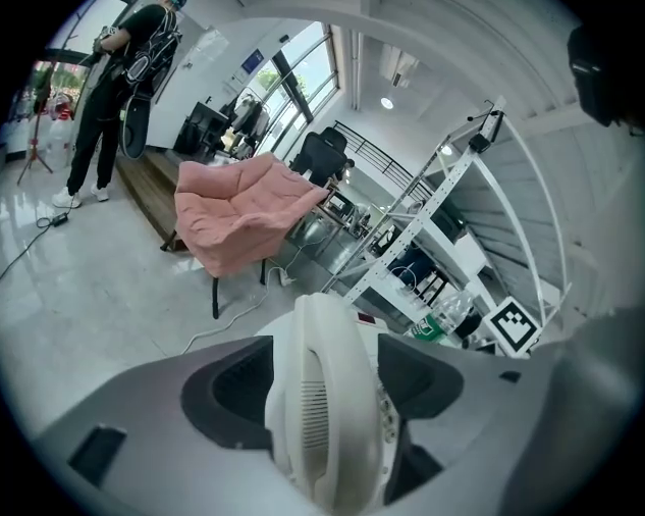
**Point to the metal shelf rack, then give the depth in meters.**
<426, 233>, 0.64 meters

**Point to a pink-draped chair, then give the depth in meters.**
<236, 211>, 0.90 meters

